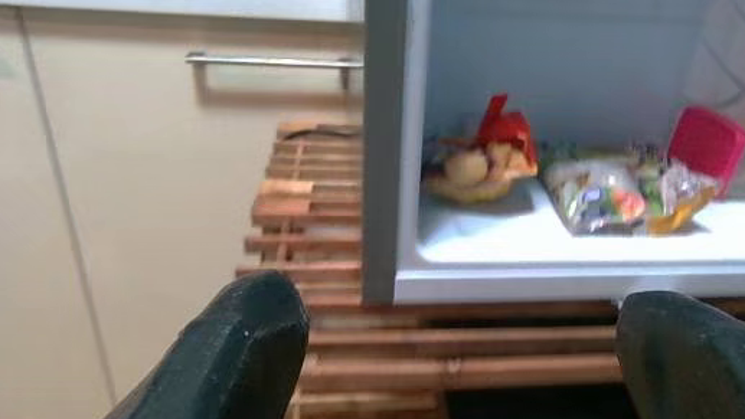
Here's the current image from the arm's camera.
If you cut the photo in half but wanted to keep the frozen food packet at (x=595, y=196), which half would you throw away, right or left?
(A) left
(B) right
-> A
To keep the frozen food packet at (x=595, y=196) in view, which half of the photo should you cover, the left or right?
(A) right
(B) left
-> B
